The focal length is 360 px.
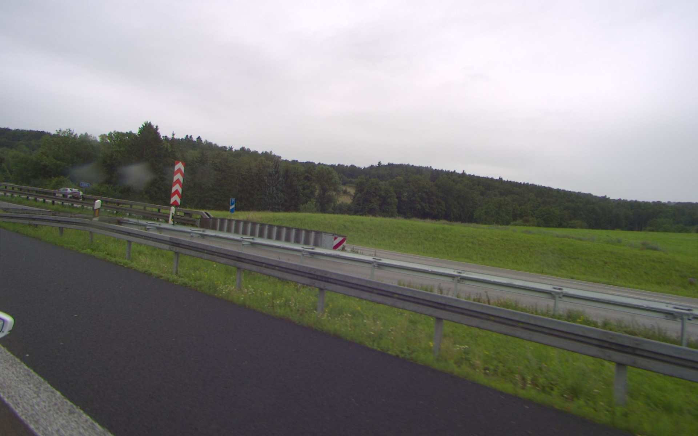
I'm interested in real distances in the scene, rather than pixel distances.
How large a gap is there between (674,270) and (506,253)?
34.7 feet

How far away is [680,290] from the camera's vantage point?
22114 mm

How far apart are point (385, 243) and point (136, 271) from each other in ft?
81.9

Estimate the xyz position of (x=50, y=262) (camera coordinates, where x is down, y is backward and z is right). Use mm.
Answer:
(689, -7372, -6172)

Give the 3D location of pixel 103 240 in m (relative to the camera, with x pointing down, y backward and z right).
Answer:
(0.34, -10.07, -6.94)

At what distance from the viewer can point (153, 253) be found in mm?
9981

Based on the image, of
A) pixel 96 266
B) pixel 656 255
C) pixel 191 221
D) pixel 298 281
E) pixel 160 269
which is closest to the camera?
pixel 298 281

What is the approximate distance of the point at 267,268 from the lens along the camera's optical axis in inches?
255

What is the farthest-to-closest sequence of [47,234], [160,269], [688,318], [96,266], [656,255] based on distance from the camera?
[656,255]
[47,234]
[160,269]
[96,266]
[688,318]

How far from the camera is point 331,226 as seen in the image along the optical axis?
35918 millimetres

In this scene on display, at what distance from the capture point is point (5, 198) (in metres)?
27.4

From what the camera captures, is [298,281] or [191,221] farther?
[191,221]

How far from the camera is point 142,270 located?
7883mm

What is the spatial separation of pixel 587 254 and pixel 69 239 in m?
31.3

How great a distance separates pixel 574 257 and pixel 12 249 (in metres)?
31.2

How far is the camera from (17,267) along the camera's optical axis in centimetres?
651

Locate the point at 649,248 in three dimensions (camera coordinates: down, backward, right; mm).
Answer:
(1859, -32838, 27404)

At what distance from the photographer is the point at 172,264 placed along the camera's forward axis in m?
9.01

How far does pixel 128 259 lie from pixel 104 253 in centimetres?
97

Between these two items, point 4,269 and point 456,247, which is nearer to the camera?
point 4,269

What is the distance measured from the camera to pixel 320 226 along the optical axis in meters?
36.4

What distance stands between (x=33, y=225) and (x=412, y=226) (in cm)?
2814

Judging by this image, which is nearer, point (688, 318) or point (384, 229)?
point (688, 318)
